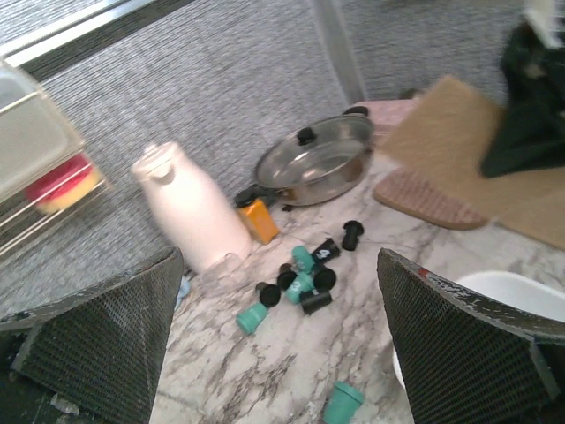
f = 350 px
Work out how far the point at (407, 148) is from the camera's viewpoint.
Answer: 31cm
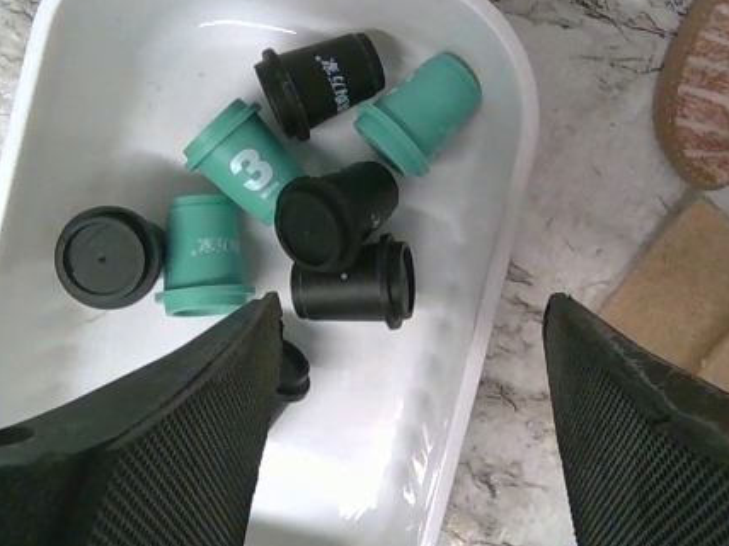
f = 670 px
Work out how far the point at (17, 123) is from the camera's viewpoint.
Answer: 22cm
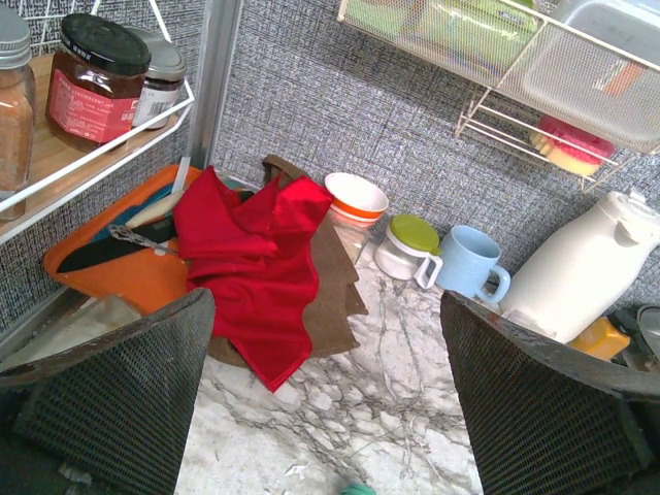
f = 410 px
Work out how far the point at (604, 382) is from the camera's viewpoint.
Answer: 7cm
